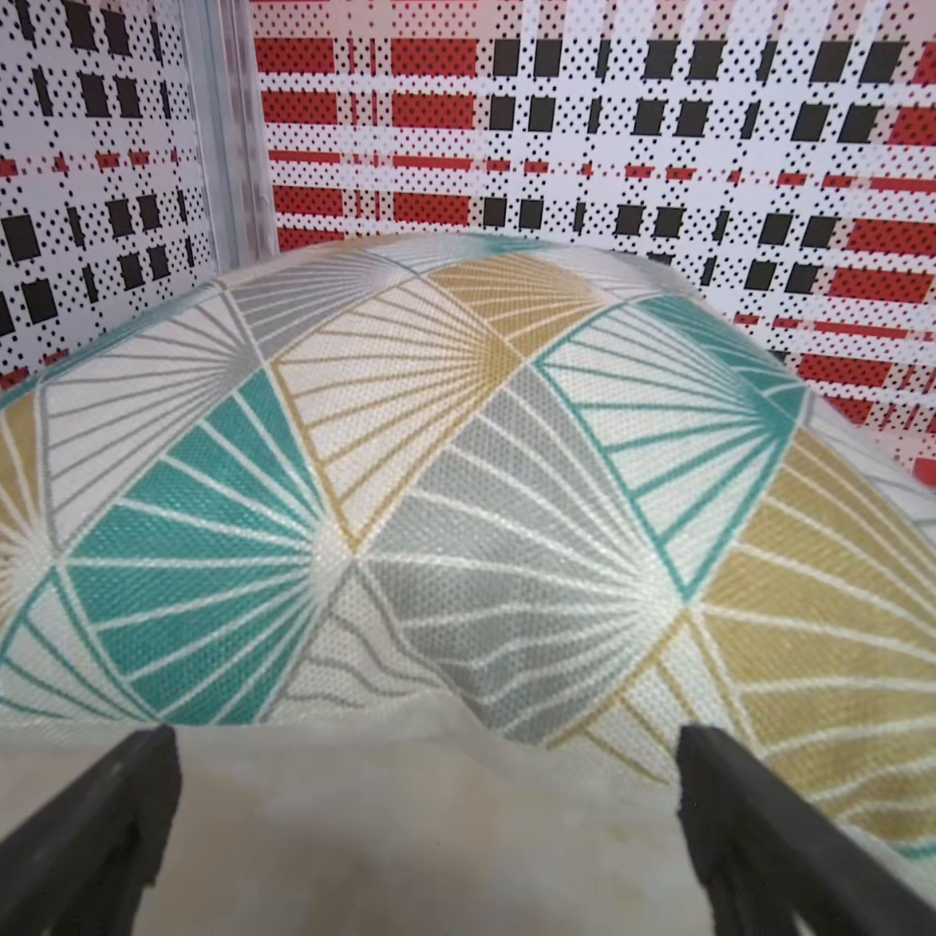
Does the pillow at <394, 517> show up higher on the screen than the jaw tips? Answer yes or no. Yes.
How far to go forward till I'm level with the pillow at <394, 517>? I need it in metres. 0.049 metres ahead.
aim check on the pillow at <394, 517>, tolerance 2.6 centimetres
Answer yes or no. yes
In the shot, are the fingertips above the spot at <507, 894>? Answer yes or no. Yes.
